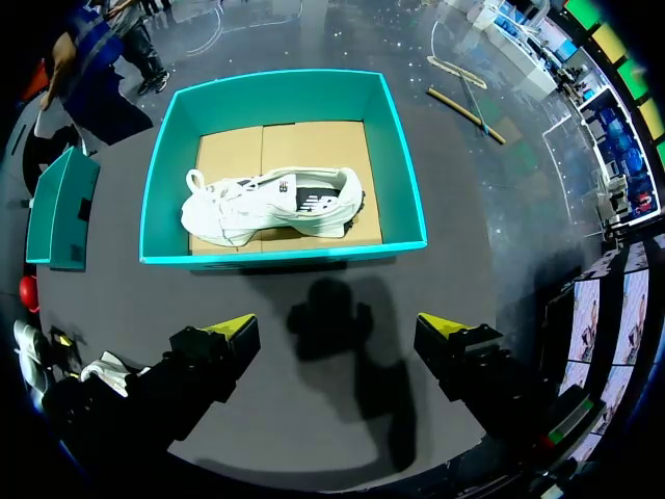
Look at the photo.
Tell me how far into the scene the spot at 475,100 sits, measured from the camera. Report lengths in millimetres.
1615 millimeters
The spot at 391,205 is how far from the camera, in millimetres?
330 millimeters
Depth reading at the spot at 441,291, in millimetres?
387 millimeters
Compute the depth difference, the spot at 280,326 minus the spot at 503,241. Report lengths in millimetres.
-1002 millimeters
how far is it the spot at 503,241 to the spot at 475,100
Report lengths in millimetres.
1519 millimeters
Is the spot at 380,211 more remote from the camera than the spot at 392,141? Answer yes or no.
yes
